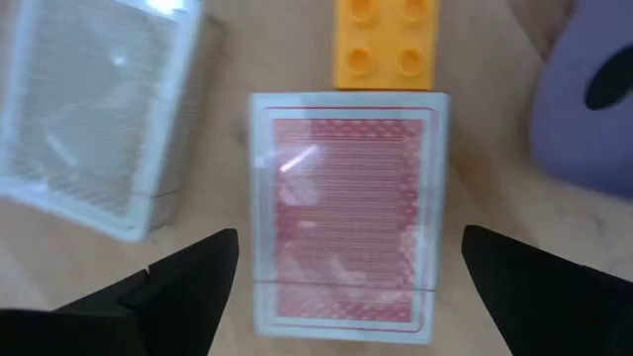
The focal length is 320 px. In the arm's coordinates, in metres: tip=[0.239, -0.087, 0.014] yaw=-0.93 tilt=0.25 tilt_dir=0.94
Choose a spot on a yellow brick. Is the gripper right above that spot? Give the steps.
Yellow brick: at (384, 44)
Spot straight below the gripper: (348, 232)
Offset right in the picture ~ 0.011 m
Offset up in the picture ~ 0.063 m
Picture right, in the arm's axes = (cos(yaw), sin(yaw)) = (cos(-0.93), sin(-0.93)) = (0.598, -0.802)
Picture up, in the arm's axes = (-sin(yaw), cos(yaw)) = (0.802, 0.598)
Move = offset right * picture right + offset up * picture up = 0.011 * (0.598, -0.802) + 0.063 * (0.802, 0.598) = (0.057, 0.029) m
Goal = tip + move = (0.239, -0.087) + (0.057, 0.029) = (0.296, -0.058) m
Length of the move = sqrt(0.057**2 + 0.029**2) = 0.064 m
Lined up (within 0.02 m)? 0.064 >= 0.02, so no
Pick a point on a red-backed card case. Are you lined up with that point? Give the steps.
Red-backed card case: at (344, 214)
Spot straight below the gripper: (348, 232)
Offset right in the picture ~ -0.002 m
Offset up in the picture ~ 0.008 m
Picture right, in the arm's axes = (cos(yaw), sin(yaw)) = (cos(-0.93), sin(-0.93)) = (0.598, -0.802)
Picture up, in the arm's axes = (-sin(yaw), cos(yaw)) = (0.802, 0.598)
Move = offset right * picture right + offset up * picture up = -0.002 * (0.598, -0.802) + 0.008 * (0.802, 0.598) = (0.005, 0.006) m
Goal = tip + move = (0.239, -0.087) + (0.005, 0.006) = (0.244, -0.081) m
Length of the move = sqrt(0.005**2 + 0.006**2) = 0.008 m
Lined up (within 0.02 m)? 0.008 < 0.02, so yes
